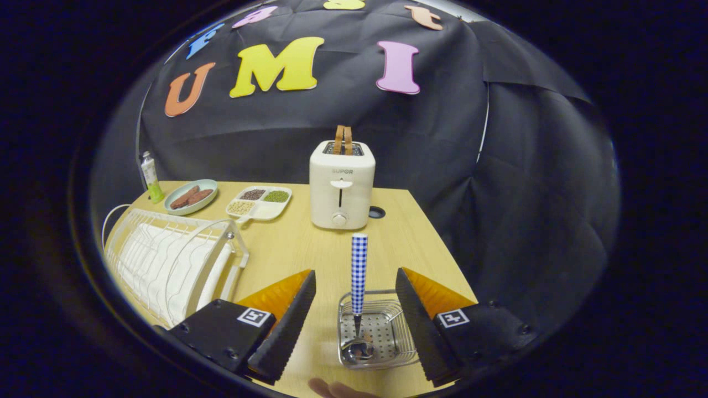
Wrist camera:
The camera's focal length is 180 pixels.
whats closer to the camera the point at (391, 114) or the cream toaster at (341, 188) -> The cream toaster at (341, 188).
whats closer to the camera the point at (401, 256) or the point at (295, 148) -> The point at (401, 256).
whats closer to the camera the pale wooden table at (310, 243) or the point at (381, 326) -> The point at (381, 326).
whats closer to the camera the point at (330, 72) or the point at (376, 239) -> The point at (376, 239).
Straight-line distance, the pale wooden table at (310, 243) to the point at (376, 239)? Roughly is fine. -> About 13cm.
Estimate how far from the lens the point at (234, 216) is. Roughly is fine. -> About 35cm.
If you stretched a string from the point at (391, 114) straight to the cream toaster at (341, 188), how long would it be? Roughly is fine. -> About 44cm.
What's the spatial distance between the point at (234, 216) and the point at (401, 256)? Roughly is fine. -> About 39cm.
